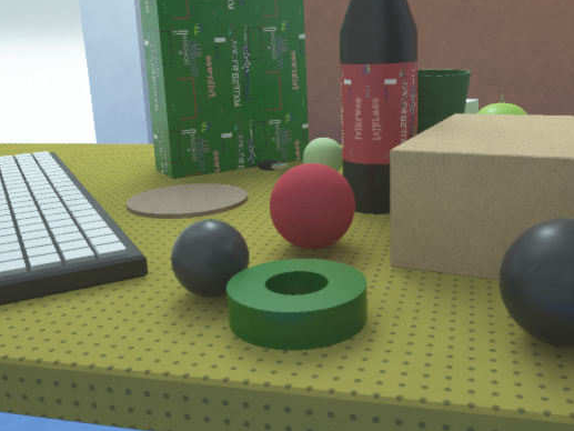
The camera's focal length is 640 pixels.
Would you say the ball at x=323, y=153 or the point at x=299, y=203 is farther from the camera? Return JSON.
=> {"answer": "ball at x=323, y=153"}
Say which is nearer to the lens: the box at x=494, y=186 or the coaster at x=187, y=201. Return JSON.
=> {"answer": "box"}
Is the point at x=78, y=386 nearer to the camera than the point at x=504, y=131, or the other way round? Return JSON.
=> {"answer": "point at x=78, y=386"}
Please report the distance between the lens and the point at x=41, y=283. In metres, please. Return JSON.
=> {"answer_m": 0.368}
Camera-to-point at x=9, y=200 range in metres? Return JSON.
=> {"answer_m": 0.542}
